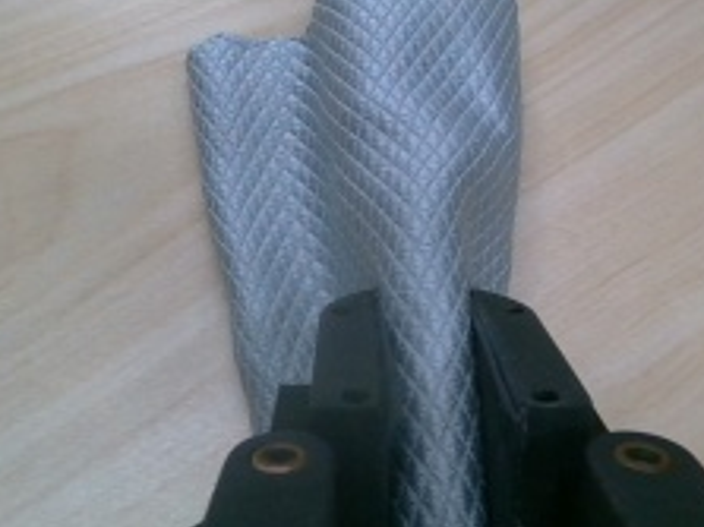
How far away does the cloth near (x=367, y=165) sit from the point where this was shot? About 103 mm
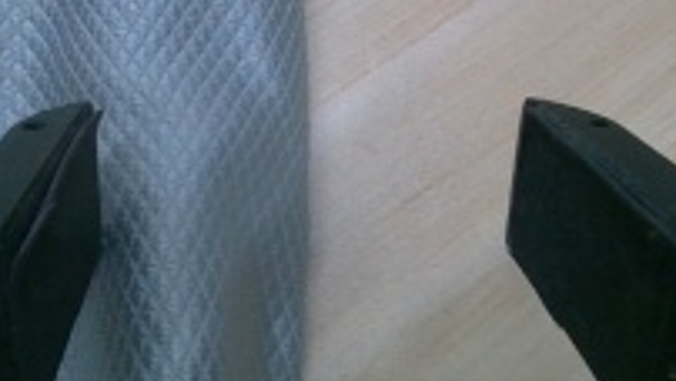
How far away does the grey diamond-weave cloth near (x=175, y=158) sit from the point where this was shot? About 109 mm
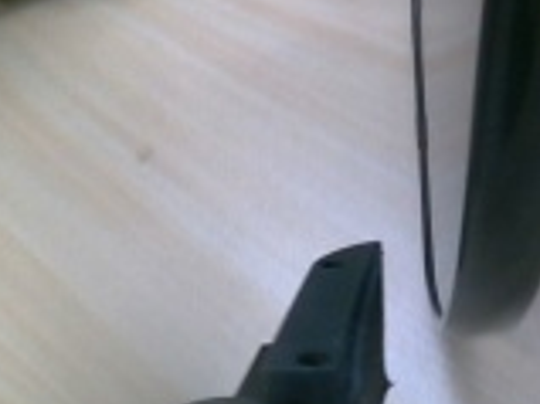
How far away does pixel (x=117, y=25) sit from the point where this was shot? About 286 mm
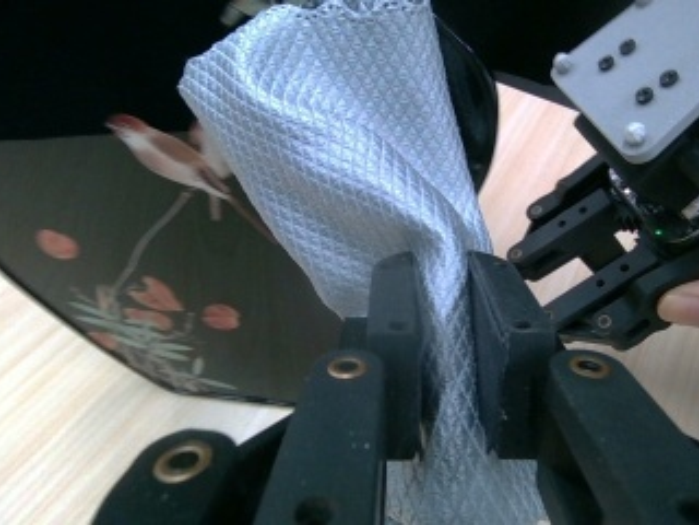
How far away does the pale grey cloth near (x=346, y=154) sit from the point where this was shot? About 91 mm
